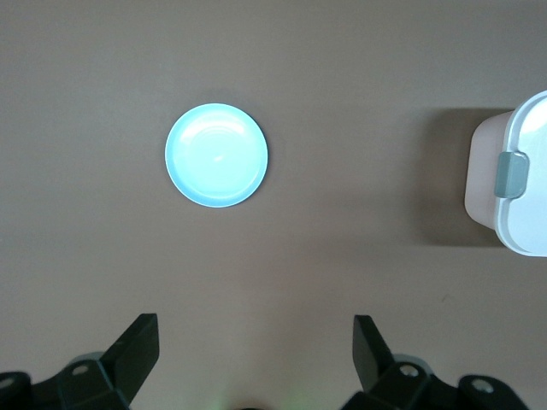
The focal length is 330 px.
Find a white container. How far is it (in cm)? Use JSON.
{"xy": [513, 176], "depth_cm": 46.0}
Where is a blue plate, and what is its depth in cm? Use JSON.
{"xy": [217, 155], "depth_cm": 60.8}
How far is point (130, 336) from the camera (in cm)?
12.7
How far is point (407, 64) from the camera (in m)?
0.584
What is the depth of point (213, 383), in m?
0.690
